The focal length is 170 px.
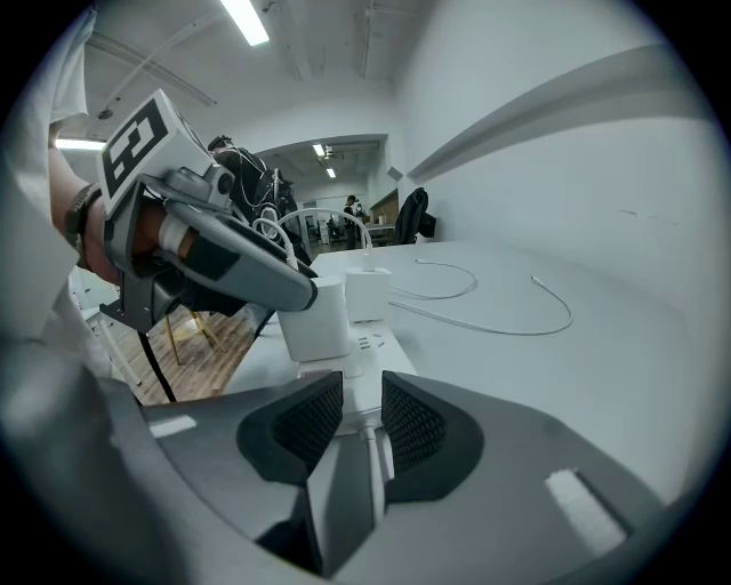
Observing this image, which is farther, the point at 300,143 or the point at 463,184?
the point at 300,143

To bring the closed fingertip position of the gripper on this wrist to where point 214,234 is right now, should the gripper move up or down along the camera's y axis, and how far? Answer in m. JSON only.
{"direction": "up", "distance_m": 0.078}

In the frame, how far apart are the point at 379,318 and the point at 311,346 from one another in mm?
82

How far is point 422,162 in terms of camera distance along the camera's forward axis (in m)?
1.62

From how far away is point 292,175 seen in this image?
14.654 ft

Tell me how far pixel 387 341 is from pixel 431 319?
0.342ft

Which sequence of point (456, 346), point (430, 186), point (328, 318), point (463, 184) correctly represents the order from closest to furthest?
point (328, 318) → point (456, 346) → point (463, 184) → point (430, 186)

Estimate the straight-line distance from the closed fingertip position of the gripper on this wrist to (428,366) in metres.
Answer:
0.09

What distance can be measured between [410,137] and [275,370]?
2648 mm

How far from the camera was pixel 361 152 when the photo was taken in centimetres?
436.4

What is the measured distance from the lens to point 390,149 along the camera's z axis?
2.11 metres

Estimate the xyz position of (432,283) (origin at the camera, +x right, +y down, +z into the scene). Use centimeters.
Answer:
(14.0, -1.2, 34.9)

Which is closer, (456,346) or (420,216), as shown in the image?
(456,346)

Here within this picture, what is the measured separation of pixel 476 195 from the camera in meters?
1.11

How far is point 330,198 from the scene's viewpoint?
4862 mm

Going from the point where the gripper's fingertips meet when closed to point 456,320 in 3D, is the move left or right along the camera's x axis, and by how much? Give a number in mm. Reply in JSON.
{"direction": "right", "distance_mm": 131}

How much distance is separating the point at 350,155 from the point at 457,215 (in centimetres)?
465.5

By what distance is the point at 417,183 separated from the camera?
221.7 centimetres

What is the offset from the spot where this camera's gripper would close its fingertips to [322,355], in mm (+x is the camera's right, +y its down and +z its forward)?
(-29, 2, 27)

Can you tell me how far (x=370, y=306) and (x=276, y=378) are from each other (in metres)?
0.12

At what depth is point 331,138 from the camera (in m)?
2.06

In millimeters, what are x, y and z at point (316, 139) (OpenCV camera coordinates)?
(-730, -2224, 2016)

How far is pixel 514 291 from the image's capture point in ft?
0.89

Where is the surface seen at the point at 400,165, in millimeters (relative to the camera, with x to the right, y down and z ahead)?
(505, -1834, 2177)

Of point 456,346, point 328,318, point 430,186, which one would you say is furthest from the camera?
point 430,186

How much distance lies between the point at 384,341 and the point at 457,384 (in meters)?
0.08

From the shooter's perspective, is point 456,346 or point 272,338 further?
point 272,338
